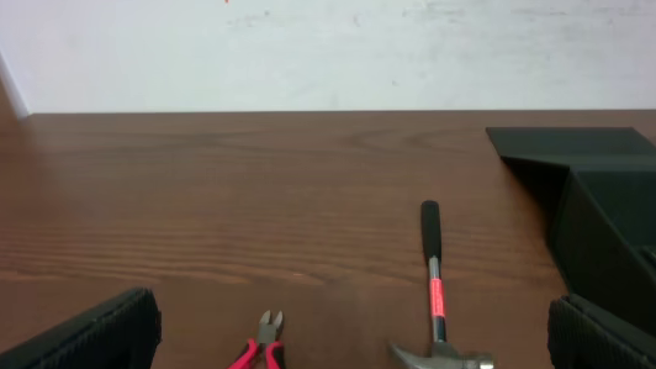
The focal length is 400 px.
> depth from camera for pixel (509, 61)
Round it. Tell me briefly.
Measured from the camera, pixel (509, 61) is 21 inches away.
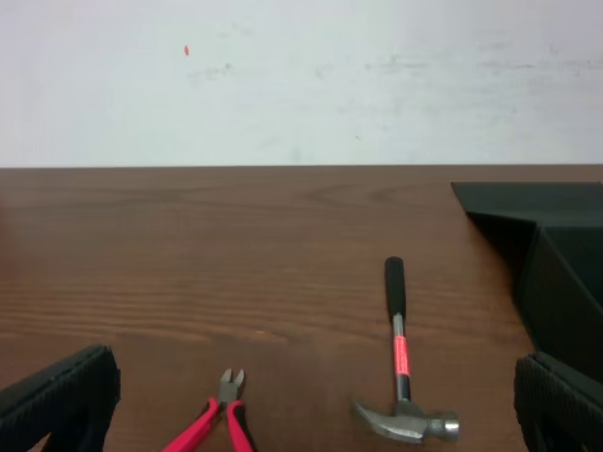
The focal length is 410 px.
> depth from camera for pixel (315, 374)
Round it. Tell me briefly.
Measured from the camera, pixel (315, 374) is 12 inches away.
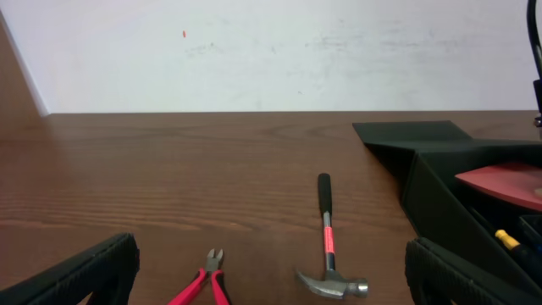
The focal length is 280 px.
> depth from camera for pixel (381, 29)
Round it. Tell me briefly.
Measured from the camera, pixel (381, 29) is 20 inches away.
